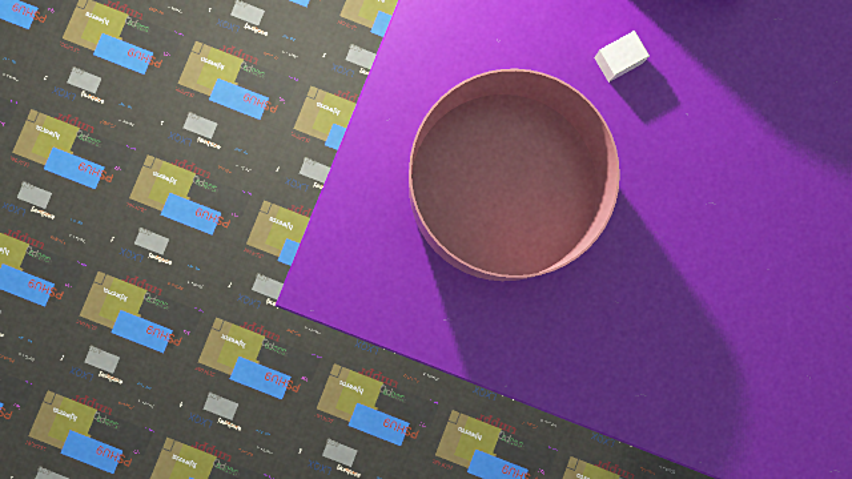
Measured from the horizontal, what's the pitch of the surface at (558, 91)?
90°.
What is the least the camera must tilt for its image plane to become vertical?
85°.
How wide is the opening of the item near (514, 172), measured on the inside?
17 cm.
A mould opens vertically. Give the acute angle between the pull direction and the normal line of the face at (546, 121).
0°.
